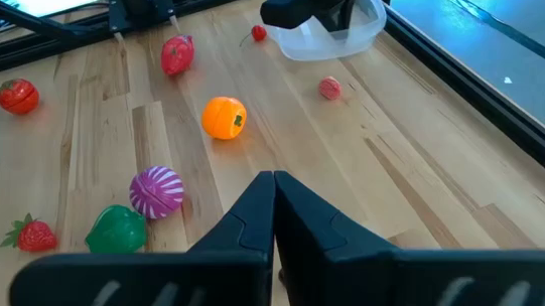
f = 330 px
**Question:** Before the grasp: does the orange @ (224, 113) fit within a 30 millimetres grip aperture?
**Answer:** No

